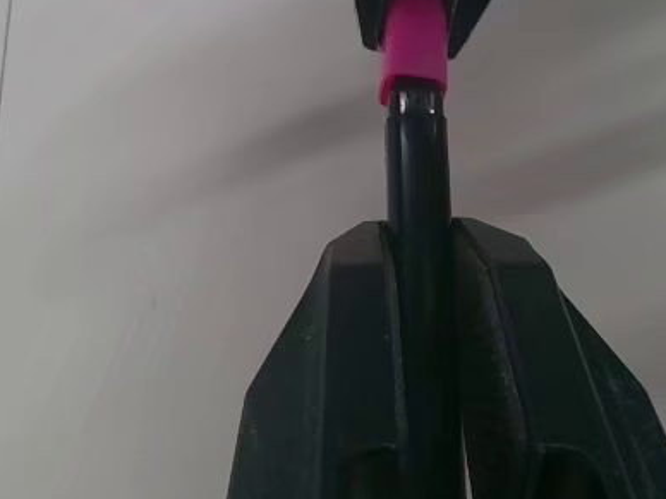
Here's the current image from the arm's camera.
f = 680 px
1. Could you tell me how far apart point 491,350 and point 210,156 really are, in cm? Return JSON.
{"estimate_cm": 14.1}
2. Please estimate how far point 26,136 lies from point 412,71. [cm] Return JSON.
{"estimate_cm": 19.0}
3. What's the distance to point 412,220 from the camera position, in cm? Return JSON.
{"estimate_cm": 9.3}
4. Distance of point 26,136 from the lens, in cm? Return JSON.
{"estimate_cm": 24.5}
5. Camera distance of point 448,16, in cm? Return JSON.
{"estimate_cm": 10.4}
6. How far is point 412,71 from where the picture was taken, in cm? Return JSON.
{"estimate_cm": 10.0}
